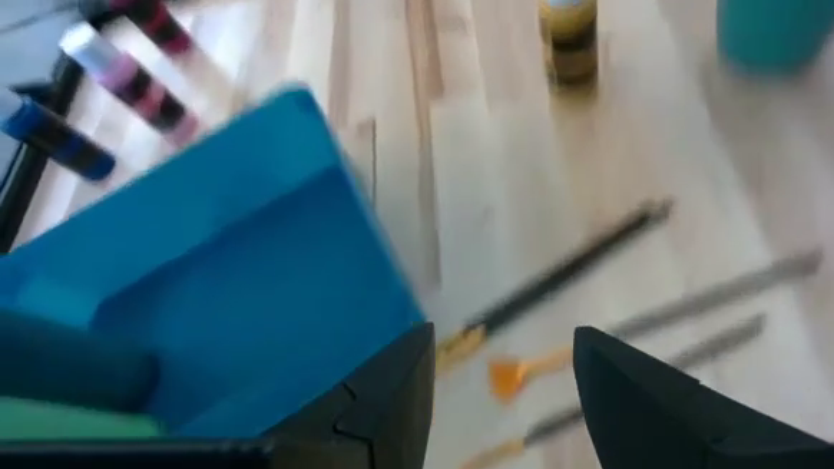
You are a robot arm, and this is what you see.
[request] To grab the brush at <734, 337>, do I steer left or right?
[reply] Right, I think.
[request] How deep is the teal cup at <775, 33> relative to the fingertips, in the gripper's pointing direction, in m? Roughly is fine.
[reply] 0.19 m ahead.
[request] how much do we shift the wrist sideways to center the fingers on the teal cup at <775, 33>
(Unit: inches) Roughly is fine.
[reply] Something like 6 in right.
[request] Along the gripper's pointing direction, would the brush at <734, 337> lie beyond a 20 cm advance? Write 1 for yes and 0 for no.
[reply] 0
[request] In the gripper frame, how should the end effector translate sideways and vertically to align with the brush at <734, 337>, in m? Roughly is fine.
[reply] Go 0.12 m right and 0.06 m down.
